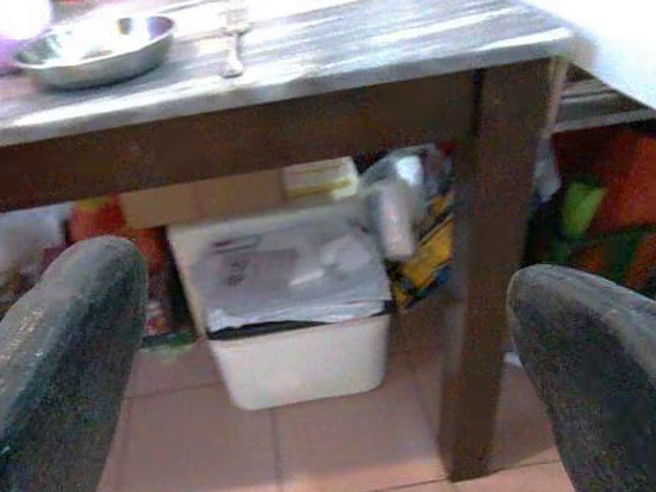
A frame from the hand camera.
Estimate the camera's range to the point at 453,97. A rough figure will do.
513 millimeters
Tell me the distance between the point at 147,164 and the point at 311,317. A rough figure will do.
495 millimeters
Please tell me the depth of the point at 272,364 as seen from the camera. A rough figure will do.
1004 millimeters
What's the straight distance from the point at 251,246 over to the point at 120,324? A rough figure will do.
964 millimeters
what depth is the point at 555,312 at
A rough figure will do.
92 millimeters
